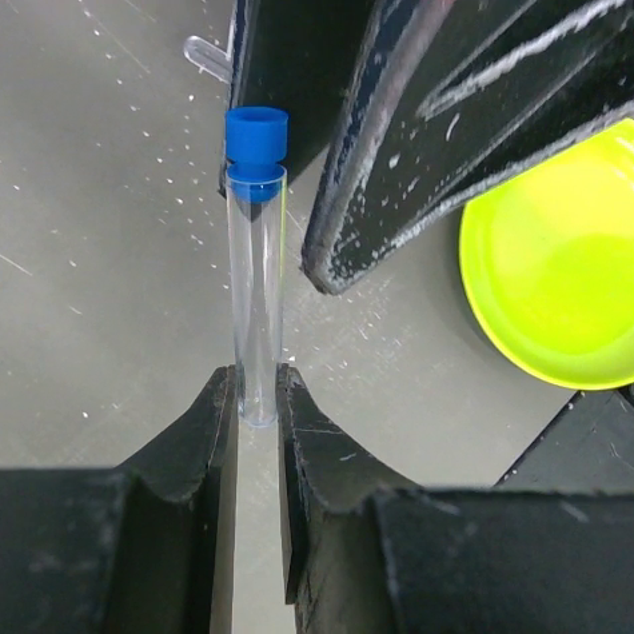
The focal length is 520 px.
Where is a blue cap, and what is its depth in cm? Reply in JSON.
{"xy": [255, 130], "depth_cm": 9.9}
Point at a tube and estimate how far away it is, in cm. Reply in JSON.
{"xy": [255, 179], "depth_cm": 10.4}
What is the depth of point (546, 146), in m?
0.094
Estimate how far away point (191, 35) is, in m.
0.275
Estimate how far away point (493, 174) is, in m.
0.096
